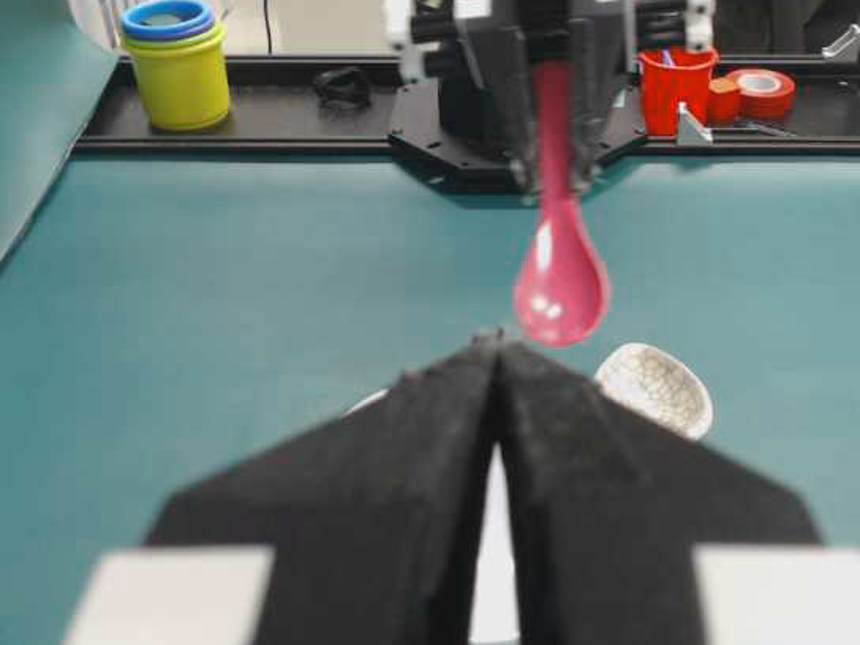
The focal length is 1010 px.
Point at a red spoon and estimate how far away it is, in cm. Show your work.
Position in the image: (574, 290)
Opposite edges: (562, 62), (562, 345)
Span in the image = 345 - 62 = 283 px
True span ≈ 9.3 cm
Depth = focal length × true span / span in the image = 1010 × 9.3 / 283 = 33.2 cm
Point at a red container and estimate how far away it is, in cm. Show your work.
Position in the image: (675, 75)
Opposite edges: (642, 93), (707, 89)
Span in the image = √((707 - 642)² + (93 - 89)²) = 65 px
True span ≈ 5.0 cm
Depth = focal length × true span / span in the image = 1010 × 5.0 / 65 = 77.7 cm
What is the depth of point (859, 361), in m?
0.584
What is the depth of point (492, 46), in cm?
30.5
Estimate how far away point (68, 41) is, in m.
0.829
